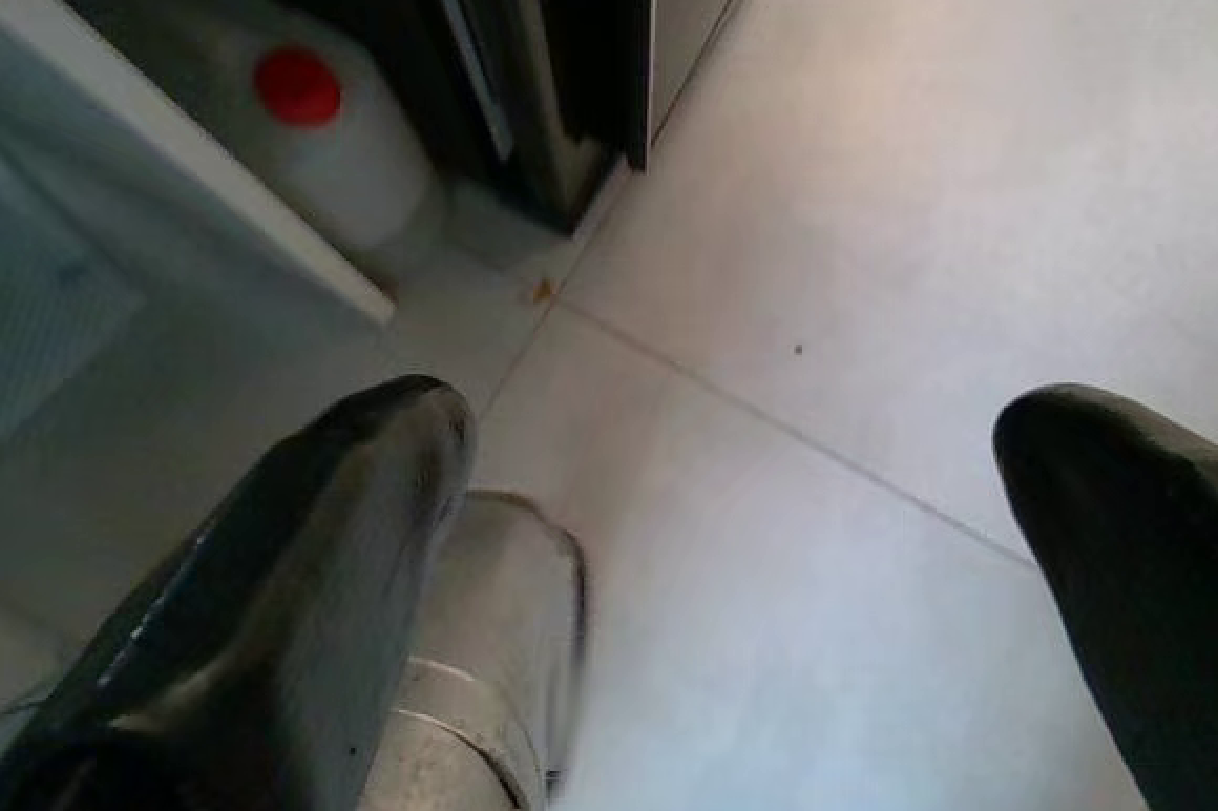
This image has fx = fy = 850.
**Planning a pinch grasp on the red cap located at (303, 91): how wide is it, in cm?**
approximately 4.5 centimeters

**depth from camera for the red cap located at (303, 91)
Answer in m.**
approximately 0.458 meters

